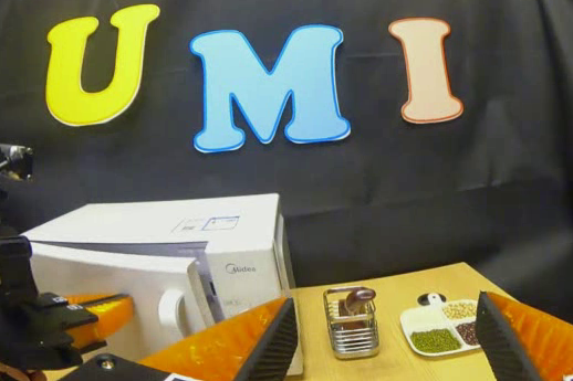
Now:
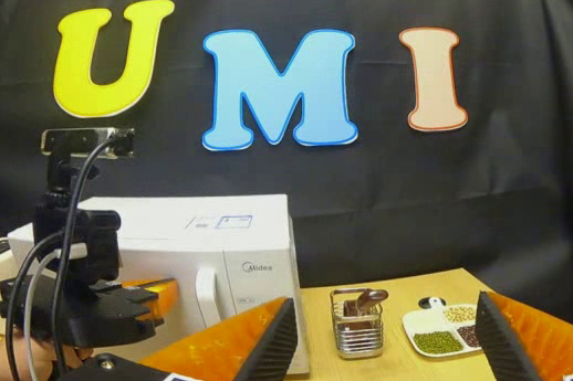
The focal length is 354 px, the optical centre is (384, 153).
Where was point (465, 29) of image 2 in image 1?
[456, 18]
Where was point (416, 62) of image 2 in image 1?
[407, 54]
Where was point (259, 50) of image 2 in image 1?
[246, 49]
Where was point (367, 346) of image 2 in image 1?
[363, 345]
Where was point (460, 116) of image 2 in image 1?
[455, 107]
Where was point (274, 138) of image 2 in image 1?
[266, 137]
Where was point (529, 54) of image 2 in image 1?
[523, 41]
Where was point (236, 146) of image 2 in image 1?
[228, 146]
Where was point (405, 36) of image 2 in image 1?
[394, 28]
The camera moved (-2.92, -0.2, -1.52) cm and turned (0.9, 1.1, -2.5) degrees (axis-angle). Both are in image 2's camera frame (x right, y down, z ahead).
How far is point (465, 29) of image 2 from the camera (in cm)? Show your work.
In image 1: (456, 18)
Lens distortion: too large to triangulate
Depth ≈ 89.6 cm
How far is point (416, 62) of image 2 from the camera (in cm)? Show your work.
In image 1: (407, 54)
Lens distortion: too large to triangulate
Depth ≈ 85.4 cm
